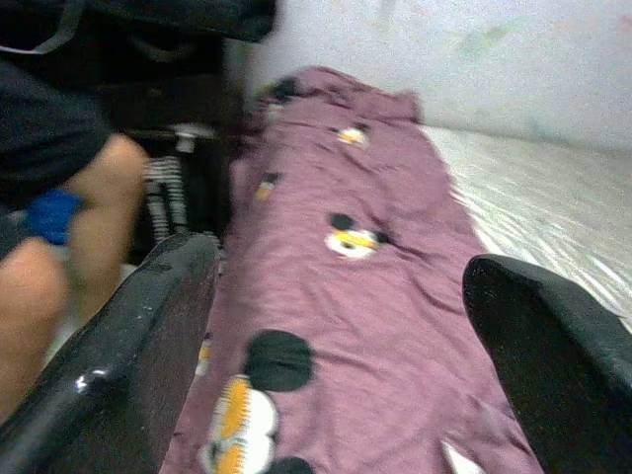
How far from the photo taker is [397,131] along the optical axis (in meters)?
1.18

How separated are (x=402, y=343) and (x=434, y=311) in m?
0.09

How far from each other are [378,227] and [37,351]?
56.4 centimetres

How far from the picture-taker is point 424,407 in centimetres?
46.6

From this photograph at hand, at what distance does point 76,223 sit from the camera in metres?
0.79

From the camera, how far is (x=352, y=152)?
1.01m

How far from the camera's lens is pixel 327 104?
4.028 ft

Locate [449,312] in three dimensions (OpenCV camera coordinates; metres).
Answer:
(0.197, 0.113, 0.600)

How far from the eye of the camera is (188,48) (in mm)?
883

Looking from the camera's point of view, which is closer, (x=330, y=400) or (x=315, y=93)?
(x=330, y=400)

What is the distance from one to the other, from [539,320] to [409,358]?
1.573 feet

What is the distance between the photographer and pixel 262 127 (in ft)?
4.08

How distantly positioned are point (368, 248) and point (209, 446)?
394mm

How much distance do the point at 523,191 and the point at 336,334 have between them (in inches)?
30.86

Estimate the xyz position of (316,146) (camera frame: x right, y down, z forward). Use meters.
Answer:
(-0.006, -0.227, 1.005)

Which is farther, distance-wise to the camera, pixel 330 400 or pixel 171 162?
pixel 171 162

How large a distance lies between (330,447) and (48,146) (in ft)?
2.03

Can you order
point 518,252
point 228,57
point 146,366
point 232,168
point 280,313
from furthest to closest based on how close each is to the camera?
point 232,168
point 228,57
point 518,252
point 280,313
point 146,366

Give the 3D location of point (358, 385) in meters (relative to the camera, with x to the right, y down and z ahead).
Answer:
(0.049, 0.179, 0.482)

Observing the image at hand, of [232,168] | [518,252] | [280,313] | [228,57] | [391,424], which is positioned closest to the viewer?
[391,424]

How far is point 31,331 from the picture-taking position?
48.5cm

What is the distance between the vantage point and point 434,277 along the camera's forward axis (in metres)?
0.66
